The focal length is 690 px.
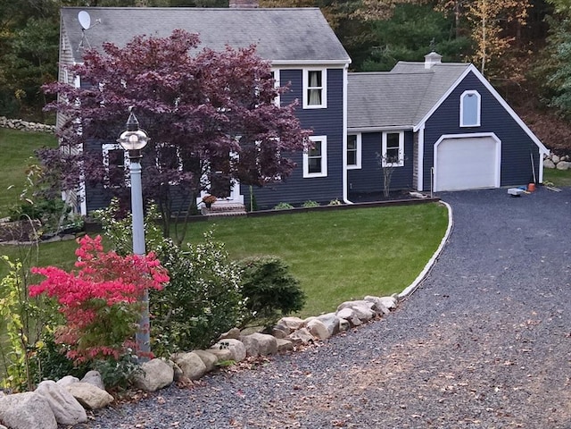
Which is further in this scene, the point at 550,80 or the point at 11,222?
the point at 550,80

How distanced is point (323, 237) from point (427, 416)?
37.8ft

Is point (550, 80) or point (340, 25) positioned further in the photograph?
point (340, 25)

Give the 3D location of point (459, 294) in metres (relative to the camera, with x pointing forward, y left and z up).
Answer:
(12.53, -3.17, -1.46)

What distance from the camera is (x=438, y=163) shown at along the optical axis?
25.5 meters

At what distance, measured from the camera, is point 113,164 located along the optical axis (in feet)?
47.9

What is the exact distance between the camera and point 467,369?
27.3ft

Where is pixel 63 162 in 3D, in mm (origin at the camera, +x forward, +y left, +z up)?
(15062, 4866, 1146)

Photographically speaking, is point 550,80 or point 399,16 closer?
point 550,80

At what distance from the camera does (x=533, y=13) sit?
37.8m

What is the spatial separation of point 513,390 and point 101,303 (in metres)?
4.57

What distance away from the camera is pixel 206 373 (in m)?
8.06

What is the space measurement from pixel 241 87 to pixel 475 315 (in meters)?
6.80

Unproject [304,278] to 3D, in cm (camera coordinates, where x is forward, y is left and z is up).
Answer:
(1466, -41, -136)

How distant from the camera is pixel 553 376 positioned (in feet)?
26.5

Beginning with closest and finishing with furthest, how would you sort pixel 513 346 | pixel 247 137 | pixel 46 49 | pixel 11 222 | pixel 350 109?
pixel 513 346, pixel 247 137, pixel 11 222, pixel 350 109, pixel 46 49

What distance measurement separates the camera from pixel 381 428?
260 inches

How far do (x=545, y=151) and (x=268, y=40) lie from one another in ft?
38.1

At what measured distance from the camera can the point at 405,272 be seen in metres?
14.7

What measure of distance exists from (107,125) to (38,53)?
2078cm

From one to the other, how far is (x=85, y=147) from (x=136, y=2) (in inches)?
918

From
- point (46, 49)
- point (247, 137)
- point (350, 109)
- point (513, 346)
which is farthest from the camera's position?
point (46, 49)

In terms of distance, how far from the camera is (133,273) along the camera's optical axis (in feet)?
23.6
